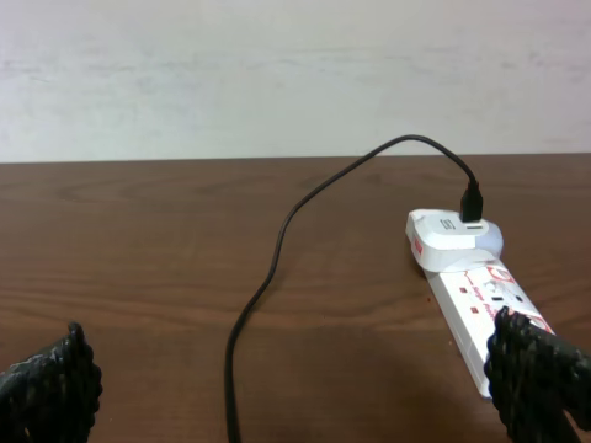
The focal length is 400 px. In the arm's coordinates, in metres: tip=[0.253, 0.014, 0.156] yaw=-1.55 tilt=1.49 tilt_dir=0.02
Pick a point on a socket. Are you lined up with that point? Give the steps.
Socket: pixel (470, 295)
Where the gripper would land if it went straight down: below the image
Error right in the image ≈ 0.143 m
Error up in the image ≈ 0.177 m
Image right, in the arm's axes = (cos(yaw), sin(yaw)) = (cos(-1.55), sin(-1.55)) = (0.021, -1.000)
Image up, in the arm's axes = (-sin(yaw), cos(yaw)) = (1.000, 0.021)
Move = error right × image right + error up × image up = 0.143 × (0.021, -1.000) + 0.177 × (1.000, 0.021) = (0.180, -0.139) m
New position = tip + move = (0.253, 0.014) + (0.180, -0.139) = (0.433, -0.125) m
Length of the move = √(0.180² + (-0.139)²) = 0.227 m
Lined up (within 0.02 m)? 0.227 ≥ 0.02, so no
